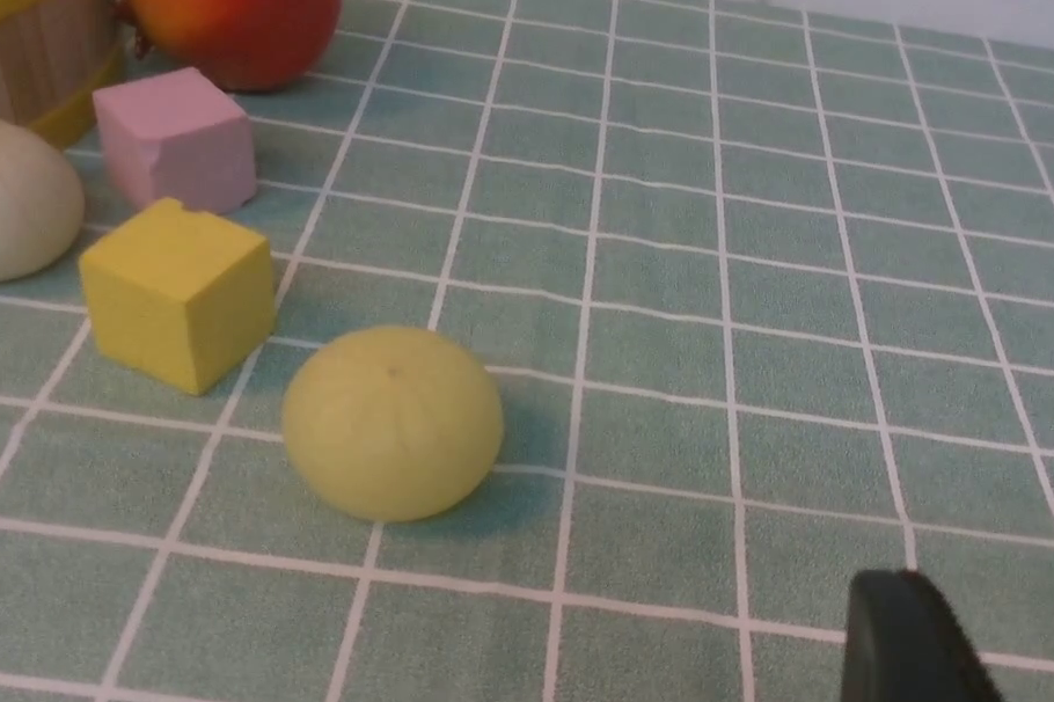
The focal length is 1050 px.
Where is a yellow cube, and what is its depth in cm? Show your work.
Location: (177, 272)
Endpoints: (86, 252), (270, 334)
Apparent span = √((270 − 86)² + (334 − 252)²) = 201 px
Actual span ≈ 5.4 cm
Distance = focal length × actual span ÷ apparent span = 1050 × 5.4 ÷ 201 = 28.2 cm
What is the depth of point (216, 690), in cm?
23.4
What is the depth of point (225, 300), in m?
0.288
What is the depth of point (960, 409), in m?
0.338
